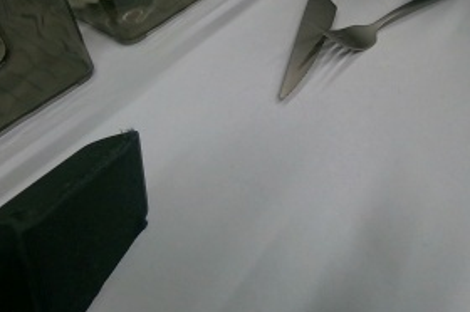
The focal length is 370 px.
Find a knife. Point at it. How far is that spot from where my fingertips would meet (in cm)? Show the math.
Where the fingertips would meet: at (319, 145), depth ≈ 11.4 cm
Knife: at (319, 12), depth ≈ 25.3 cm
Ahead = object depth − fingertip depth = 25.3 − 11.4 = 13.9 cm
Right of the fingertips ≈ 1.2 cm
Down from the fingertips ≈ -8.3 cm
Total distance = √(ahead² + right² + down²) = √(13.9² + 1.2² + (-8.3)²) = 16.2 cm
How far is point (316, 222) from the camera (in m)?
0.155
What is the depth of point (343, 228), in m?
0.154
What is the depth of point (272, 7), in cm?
26.0
